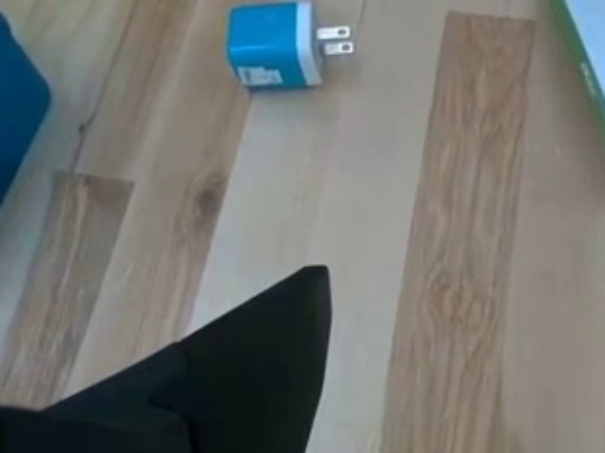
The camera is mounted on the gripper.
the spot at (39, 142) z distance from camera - 33 centimetres
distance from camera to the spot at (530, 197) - 28 centimetres
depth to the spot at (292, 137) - 31 centimetres
